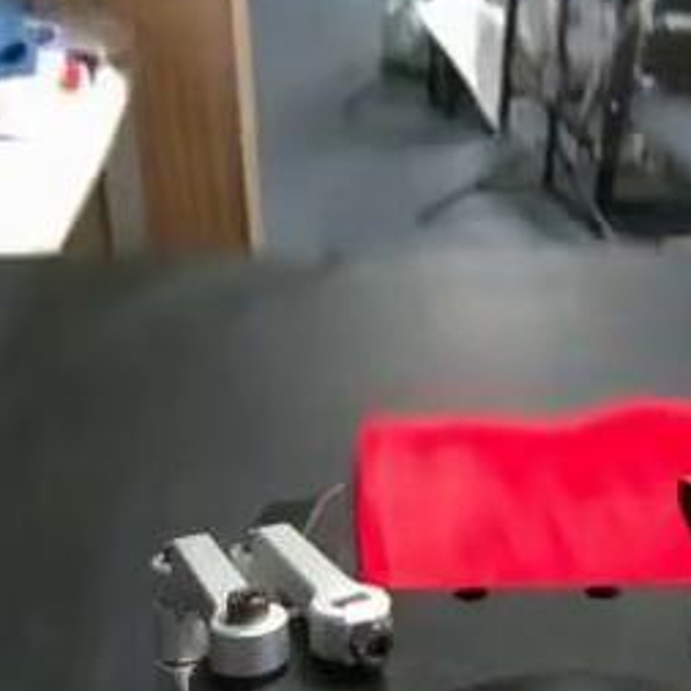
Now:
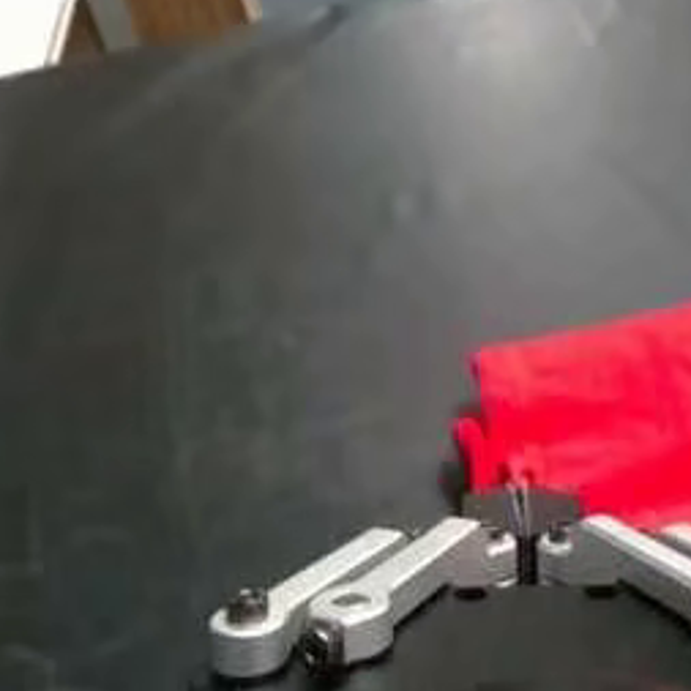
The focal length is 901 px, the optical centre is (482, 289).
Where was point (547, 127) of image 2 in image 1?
[495, 406]
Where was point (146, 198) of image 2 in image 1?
[122, 401]
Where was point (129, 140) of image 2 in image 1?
[119, 341]
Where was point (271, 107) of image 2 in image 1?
[255, 336]
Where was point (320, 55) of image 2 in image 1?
[309, 294]
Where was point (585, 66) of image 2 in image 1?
[539, 355]
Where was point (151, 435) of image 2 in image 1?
[77, 645]
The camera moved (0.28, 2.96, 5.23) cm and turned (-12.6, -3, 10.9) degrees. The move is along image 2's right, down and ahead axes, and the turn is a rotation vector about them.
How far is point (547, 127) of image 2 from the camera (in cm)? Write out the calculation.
Same point in image 1: (495, 406)
Lens distortion: small
With the camera's turn undone = (495, 406) rotated by (12.6, 3, -10.9) degrees = (545, 199)
Parallax in y = 199 - 127 = 72 px
Pixels from centre = 199 - 289 = -90 px
Depth = (focal length * move down - pixels from centre * move ahead) / parallax = (901 * 2.96 - (-90) * 5.23) / 72 = (2666.96 - (-470.7)) / 72 = 3137.66 / 72 = 43.6 cm
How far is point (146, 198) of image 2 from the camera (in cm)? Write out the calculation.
Same point in image 1: (122, 401)
Lens distortion: small
With the camera's turn undone = (122, 401) rotated by (12.6, 3, -10.9) degrees = (187, 263)
Parallax in y = 263 - 198 = 65 px
Pixels from centre = 263 - 289 = -26 px
Depth = (focal length * move down - pixels from centre * move ahead) / parallax = (901 * 2.96 - (-26) * 5.23) / 65 = (2666.96 - (-135.98)) / 65 = 2802.94 / 65 = 43.1 cm
